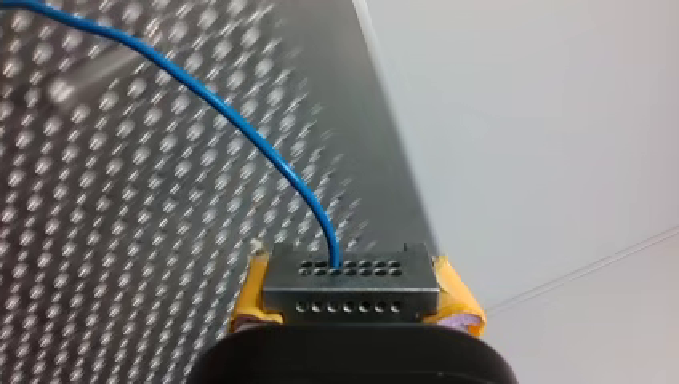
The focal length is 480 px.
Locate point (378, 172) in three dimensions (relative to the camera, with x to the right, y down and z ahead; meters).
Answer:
(0.028, -0.026, 0.368)

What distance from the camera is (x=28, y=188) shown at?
332mm

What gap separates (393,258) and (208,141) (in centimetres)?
24.7

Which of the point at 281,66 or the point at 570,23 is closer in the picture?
the point at 281,66

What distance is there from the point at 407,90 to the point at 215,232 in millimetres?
178

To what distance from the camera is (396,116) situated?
13.90 inches

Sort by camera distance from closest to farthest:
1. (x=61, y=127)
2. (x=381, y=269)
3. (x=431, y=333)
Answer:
(x=431, y=333) → (x=381, y=269) → (x=61, y=127)

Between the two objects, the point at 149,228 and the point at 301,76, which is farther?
the point at 149,228

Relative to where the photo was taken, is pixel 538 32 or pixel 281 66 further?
pixel 538 32

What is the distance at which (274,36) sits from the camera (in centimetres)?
31.5

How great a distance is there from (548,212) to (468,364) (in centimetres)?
37.3

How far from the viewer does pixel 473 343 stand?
0.276 feet

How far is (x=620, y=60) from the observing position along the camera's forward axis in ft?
1.209

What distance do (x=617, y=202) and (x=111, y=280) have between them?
0.428 metres

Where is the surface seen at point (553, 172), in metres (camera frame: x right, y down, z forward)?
(0.175, -0.028, 0.400)

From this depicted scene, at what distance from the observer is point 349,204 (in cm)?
37.5

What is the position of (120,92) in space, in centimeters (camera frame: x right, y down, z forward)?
(-14.4, -7.4, 31.5)

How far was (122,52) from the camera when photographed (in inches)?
12.02

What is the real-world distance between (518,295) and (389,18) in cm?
28.1

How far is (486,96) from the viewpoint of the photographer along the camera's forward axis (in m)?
0.361

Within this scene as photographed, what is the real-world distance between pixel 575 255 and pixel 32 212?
44.7cm

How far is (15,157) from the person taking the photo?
32.2cm

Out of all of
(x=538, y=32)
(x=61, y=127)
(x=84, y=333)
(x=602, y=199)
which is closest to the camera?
(x=61, y=127)
